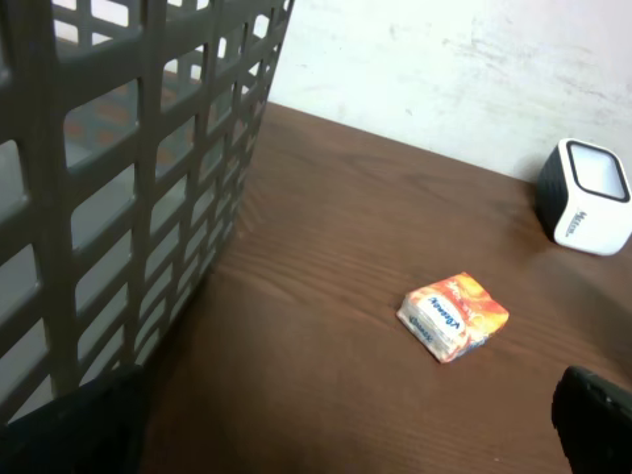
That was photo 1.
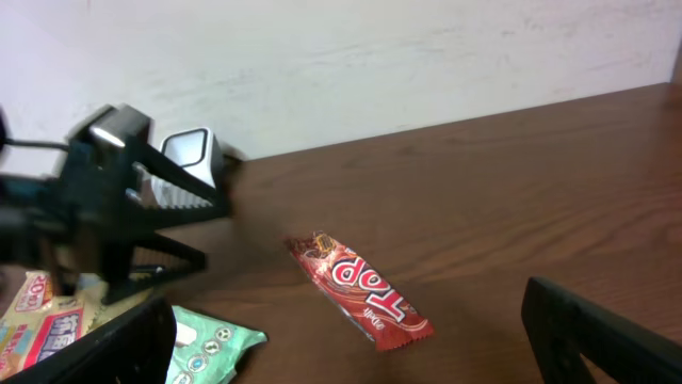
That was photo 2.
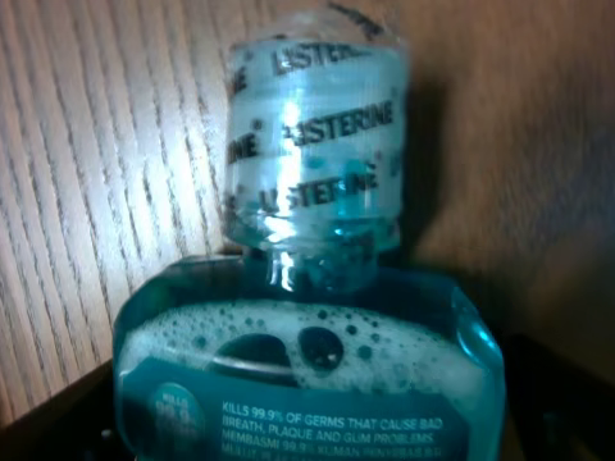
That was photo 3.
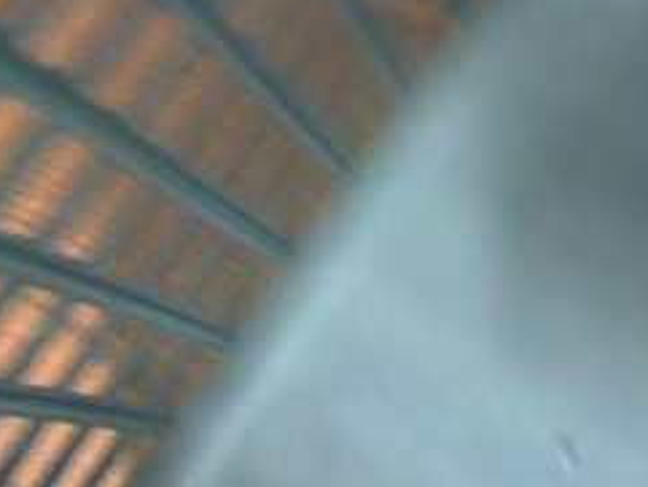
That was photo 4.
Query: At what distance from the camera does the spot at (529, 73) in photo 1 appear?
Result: 51 centimetres
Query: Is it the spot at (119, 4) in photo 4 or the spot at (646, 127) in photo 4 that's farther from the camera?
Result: The spot at (646, 127) in photo 4
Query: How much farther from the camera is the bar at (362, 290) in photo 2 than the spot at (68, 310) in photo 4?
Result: 6 centimetres
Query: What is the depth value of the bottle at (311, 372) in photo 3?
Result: 6 centimetres
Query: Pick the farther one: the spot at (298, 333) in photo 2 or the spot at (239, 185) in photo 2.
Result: The spot at (239, 185) in photo 2
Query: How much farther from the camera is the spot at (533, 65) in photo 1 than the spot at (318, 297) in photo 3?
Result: 44 centimetres
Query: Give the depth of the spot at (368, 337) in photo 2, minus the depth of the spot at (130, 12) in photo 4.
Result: 8 centimetres
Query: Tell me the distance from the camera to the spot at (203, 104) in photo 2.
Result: 56 centimetres
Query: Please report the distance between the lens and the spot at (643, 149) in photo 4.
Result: 30 centimetres
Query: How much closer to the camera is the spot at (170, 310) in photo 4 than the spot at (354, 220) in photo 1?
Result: 15 centimetres
